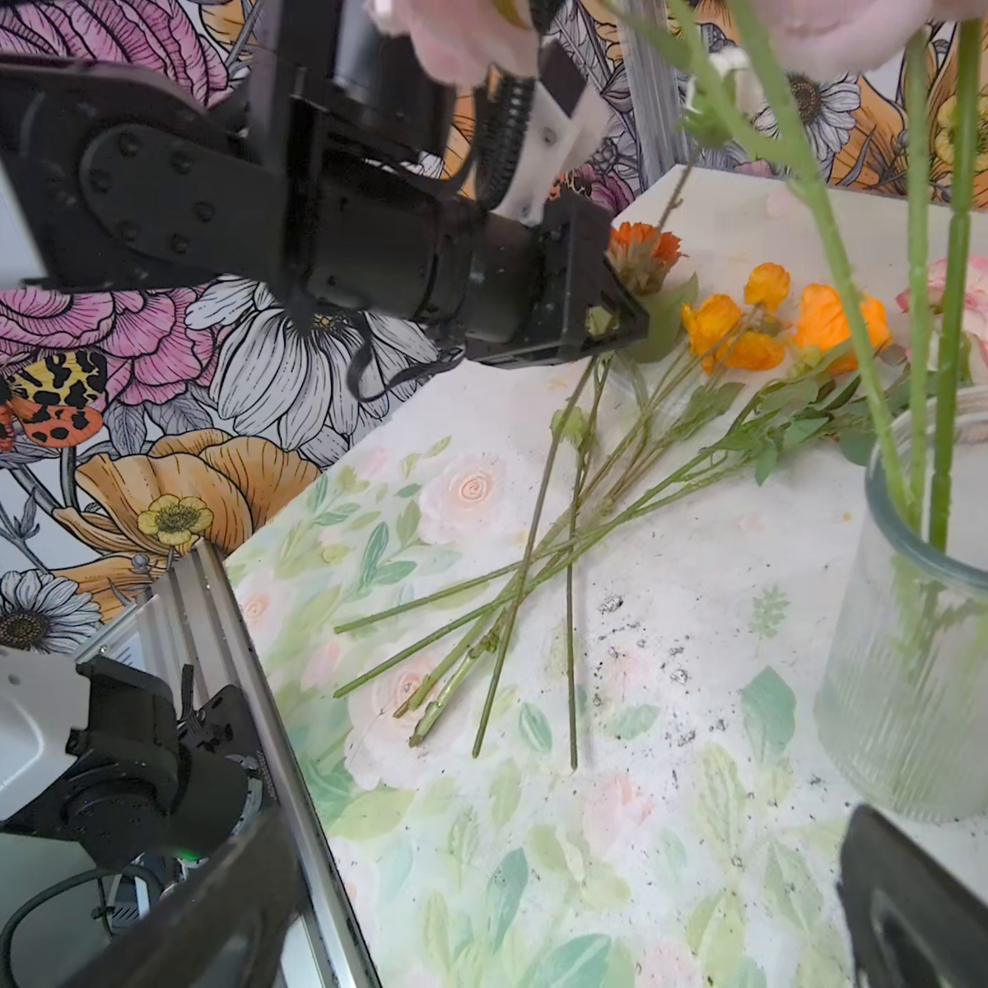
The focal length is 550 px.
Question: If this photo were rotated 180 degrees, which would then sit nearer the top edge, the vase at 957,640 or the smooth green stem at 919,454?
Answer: The vase.

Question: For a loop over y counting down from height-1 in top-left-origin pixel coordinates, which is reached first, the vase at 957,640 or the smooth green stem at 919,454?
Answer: The vase.

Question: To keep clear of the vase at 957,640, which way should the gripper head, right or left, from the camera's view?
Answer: Left.

